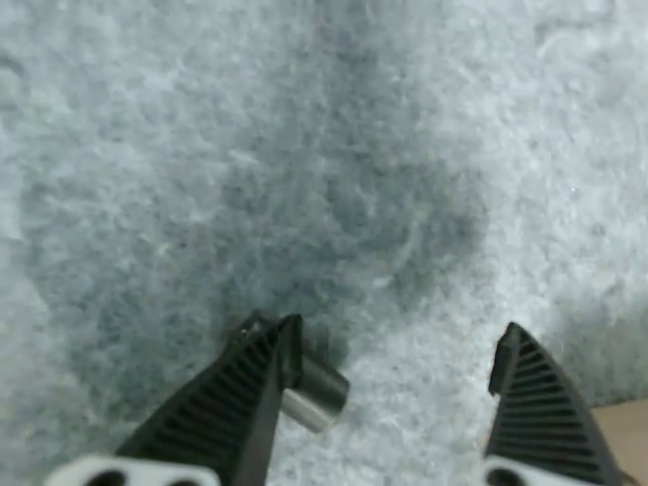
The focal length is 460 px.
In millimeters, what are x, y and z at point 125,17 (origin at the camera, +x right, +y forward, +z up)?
(-61, 131, 64)

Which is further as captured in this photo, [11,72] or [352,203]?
[352,203]

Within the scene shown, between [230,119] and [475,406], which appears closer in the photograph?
[230,119]

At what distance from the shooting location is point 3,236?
117 millimetres

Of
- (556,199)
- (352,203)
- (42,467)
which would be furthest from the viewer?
(556,199)

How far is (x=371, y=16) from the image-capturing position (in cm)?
16.0

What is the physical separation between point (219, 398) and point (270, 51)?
0.107 m

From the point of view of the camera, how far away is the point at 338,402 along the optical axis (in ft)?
0.433

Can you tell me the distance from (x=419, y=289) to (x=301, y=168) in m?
0.059

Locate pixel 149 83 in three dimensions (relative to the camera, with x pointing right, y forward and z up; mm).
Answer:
(-54, 132, 46)

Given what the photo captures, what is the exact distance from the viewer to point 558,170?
18.9cm

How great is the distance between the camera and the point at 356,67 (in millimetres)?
157

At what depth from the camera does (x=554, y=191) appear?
187 millimetres

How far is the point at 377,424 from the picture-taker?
153 mm

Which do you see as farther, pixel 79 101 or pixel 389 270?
pixel 389 270

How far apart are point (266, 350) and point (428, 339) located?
2.83 inches

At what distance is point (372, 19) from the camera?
16.0cm

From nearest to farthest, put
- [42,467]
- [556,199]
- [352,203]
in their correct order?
[42,467], [352,203], [556,199]

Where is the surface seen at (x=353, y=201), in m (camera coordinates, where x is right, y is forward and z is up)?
(0.005, 0.154, 0.014)

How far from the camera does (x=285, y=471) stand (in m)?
0.141

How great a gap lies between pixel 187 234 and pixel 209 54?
0.181 ft

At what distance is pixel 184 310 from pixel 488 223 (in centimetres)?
11.3

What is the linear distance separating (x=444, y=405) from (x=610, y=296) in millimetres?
92
